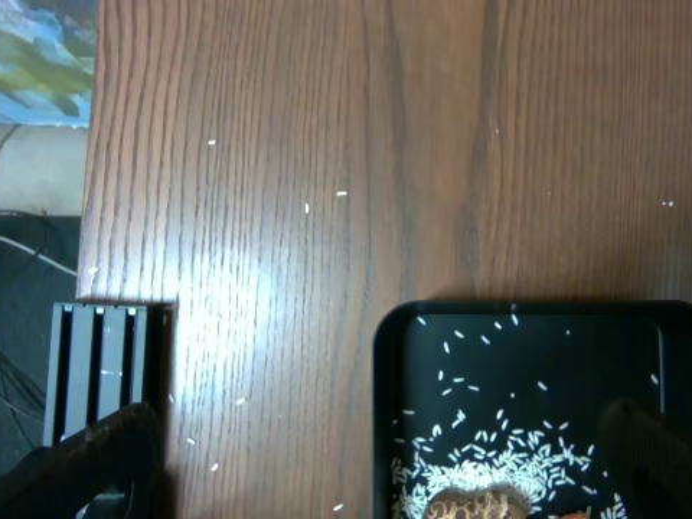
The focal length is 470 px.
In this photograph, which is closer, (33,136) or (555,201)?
(555,201)

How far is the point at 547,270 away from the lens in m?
0.283

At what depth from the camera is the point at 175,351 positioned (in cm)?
30.9

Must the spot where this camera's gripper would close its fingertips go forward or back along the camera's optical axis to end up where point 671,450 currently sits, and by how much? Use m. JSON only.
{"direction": "back", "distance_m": 0.024}

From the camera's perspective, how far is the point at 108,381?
0.969 ft

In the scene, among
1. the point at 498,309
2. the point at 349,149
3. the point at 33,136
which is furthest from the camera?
the point at 33,136

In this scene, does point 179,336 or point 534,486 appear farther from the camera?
point 179,336

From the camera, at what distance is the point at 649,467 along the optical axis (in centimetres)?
7.5

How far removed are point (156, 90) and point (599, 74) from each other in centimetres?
28.6

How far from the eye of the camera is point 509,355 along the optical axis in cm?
28.1

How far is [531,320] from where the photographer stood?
281 millimetres

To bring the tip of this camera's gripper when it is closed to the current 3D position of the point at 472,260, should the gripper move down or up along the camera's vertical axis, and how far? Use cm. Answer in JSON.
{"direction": "up", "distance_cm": 3.3}

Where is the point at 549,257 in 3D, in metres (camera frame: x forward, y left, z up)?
(0.283, -0.127, 0.001)

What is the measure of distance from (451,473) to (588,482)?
0.084m

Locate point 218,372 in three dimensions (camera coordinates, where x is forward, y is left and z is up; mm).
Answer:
(305, 81, -72)

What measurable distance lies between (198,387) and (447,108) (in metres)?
0.238

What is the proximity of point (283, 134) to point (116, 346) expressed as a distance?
0.167m

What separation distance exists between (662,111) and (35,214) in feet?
3.502

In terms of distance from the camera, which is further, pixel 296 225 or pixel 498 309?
pixel 296 225

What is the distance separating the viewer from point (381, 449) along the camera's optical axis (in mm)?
283

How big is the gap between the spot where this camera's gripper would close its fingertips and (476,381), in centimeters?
20.6

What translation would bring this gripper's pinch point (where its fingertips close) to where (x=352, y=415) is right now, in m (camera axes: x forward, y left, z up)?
(0.199, 0.002, -0.064)

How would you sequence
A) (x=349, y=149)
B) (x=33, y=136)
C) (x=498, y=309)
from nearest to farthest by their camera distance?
(x=498, y=309) < (x=349, y=149) < (x=33, y=136)

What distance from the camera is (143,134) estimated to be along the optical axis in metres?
0.316

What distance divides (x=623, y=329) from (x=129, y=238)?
0.318 metres

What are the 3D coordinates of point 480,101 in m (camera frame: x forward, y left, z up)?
(0.291, -0.086, 0.100)

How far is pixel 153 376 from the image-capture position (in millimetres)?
304
